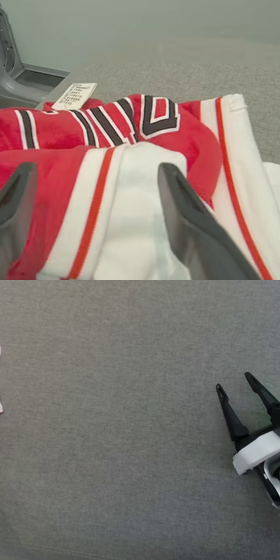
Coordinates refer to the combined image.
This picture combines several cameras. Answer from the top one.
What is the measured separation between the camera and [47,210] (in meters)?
0.109

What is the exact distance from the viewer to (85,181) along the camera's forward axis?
0.395 ft

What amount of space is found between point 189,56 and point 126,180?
222 millimetres

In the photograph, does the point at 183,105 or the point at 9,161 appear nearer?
the point at 9,161

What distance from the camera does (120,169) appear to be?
0.131 metres

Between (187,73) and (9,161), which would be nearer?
(9,161)

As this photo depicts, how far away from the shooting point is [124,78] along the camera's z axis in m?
0.296

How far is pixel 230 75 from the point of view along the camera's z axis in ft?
0.936

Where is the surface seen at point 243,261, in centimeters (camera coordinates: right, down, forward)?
(2.4, 2.9, 7.3)

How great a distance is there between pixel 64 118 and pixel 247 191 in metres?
0.108

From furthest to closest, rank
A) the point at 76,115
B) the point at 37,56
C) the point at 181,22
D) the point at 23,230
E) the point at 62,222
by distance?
the point at 37,56
the point at 181,22
the point at 76,115
the point at 62,222
the point at 23,230

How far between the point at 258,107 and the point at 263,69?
2.34 inches

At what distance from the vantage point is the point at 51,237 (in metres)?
0.103

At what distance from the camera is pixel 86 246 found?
106mm

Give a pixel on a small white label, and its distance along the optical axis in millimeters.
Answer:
(75, 95), 211 millimeters

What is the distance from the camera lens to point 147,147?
147mm

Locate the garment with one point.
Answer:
(63, 142)

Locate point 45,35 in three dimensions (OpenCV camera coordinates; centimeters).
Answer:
(-23.7, -26.4, 74.2)

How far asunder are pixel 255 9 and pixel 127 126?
48.9cm
